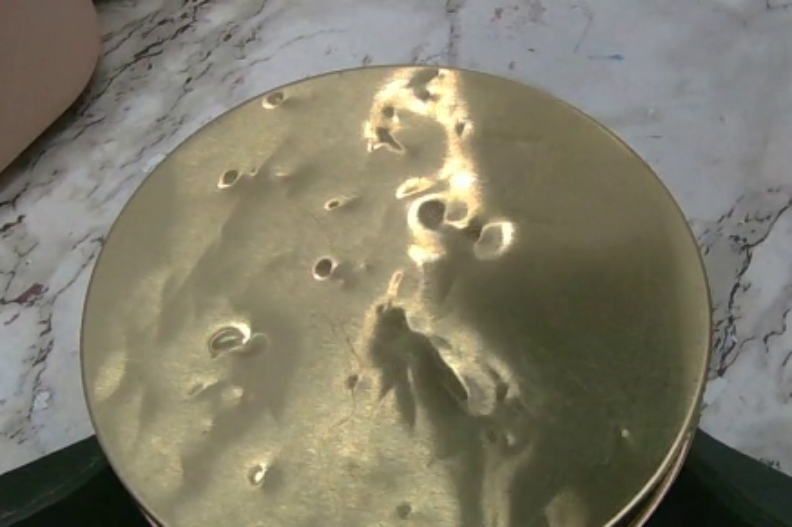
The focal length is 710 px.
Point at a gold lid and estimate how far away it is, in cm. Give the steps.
Location: (399, 319)
Opposite edges: (82, 344), (709, 344)
Apparent size = 709 - 82 = 627 px
Real size ≈ 7.8 cm
Distance from the camera = focal length * real size / apparent size = 710 * 7.8 / 627 = 8.8 cm
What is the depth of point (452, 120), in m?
0.106
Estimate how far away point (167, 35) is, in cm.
20.9
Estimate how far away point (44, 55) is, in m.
0.171
